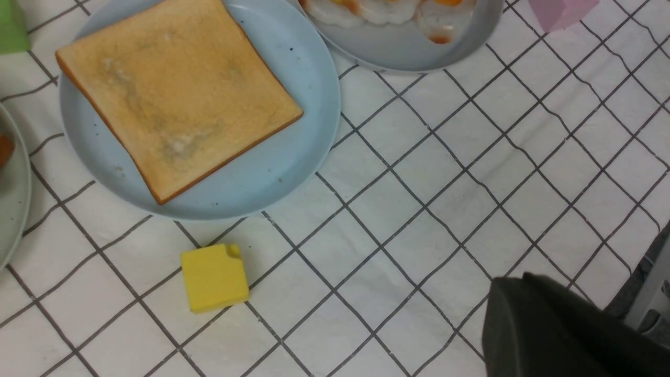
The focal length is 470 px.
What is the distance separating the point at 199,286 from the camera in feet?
0.925

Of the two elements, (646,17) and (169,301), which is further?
(646,17)

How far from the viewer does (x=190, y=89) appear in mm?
321

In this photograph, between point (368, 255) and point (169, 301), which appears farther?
point (368, 255)

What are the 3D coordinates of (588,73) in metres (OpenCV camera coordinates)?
(0.223, -0.108, 0.423)

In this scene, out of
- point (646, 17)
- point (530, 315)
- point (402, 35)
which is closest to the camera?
point (530, 315)

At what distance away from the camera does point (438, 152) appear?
0.374 metres

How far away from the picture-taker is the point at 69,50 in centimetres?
30.2

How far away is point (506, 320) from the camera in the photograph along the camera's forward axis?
0.100m

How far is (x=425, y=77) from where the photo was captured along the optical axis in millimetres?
389

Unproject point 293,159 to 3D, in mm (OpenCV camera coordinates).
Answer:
(-33, -25, 347)

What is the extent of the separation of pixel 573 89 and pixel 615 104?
1.63 inches

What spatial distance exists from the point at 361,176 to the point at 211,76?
0.128 m

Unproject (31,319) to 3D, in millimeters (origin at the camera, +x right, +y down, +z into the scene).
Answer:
(-187, 77, 289)

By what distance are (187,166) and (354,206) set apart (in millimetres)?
120

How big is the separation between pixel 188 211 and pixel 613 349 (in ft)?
0.907

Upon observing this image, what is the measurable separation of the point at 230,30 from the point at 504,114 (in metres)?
0.229

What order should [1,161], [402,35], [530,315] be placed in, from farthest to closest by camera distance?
[402,35] → [1,161] → [530,315]

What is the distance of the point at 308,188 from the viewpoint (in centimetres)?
34.4

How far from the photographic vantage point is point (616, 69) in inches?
16.96

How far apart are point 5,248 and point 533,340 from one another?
313 millimetres

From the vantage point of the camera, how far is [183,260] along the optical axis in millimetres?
284

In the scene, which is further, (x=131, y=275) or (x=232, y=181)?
(x=232, y=181)
